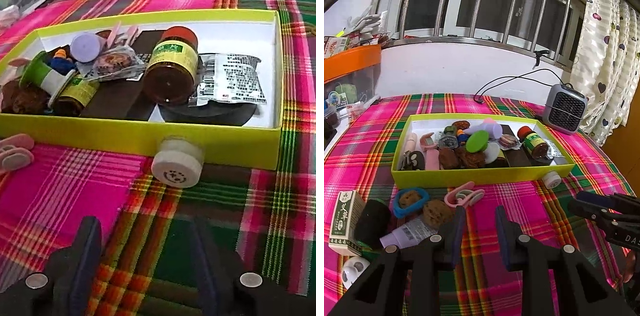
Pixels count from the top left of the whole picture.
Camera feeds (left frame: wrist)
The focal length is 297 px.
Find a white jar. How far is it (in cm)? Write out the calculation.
Position in the image: (177, 163)
Opposite edges: (154, 156), (202, 169)
Size in the image = sqrt((202 - 154)^2 + (169 - 156)^2) = 50 px
True size ≈ 2.7 cm
Depth = focal length * true size / size in the image = 297 * 2.7 / 50 = 16.0 cm
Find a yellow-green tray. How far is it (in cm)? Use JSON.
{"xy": [121, 137], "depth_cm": 18.3}
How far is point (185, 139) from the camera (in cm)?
16.4
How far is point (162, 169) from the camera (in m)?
0.162
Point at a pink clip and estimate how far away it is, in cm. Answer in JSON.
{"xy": [6, 156], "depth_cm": 20.6}
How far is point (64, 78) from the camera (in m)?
0.207
